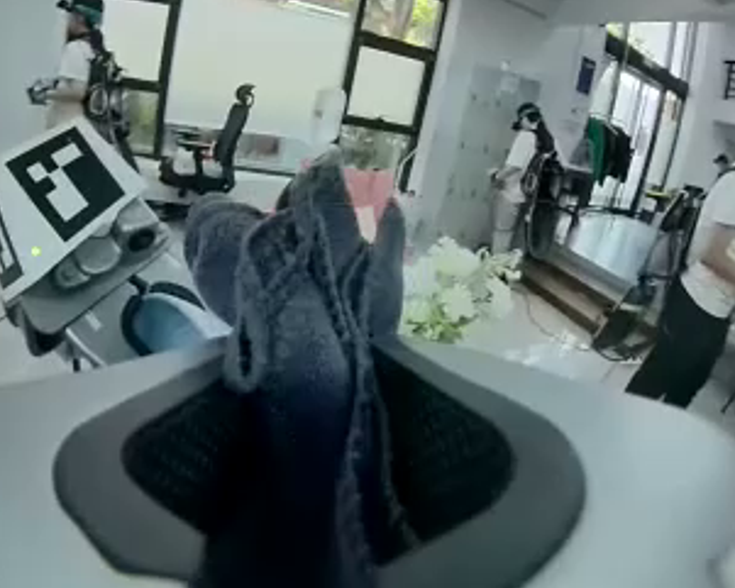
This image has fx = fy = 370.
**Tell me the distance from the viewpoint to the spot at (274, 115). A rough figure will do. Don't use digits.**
Ten feet

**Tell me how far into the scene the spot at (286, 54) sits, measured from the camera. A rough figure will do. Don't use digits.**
Nine feet

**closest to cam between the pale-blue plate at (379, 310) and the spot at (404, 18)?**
No pale-blue plate in view

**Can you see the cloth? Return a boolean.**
True

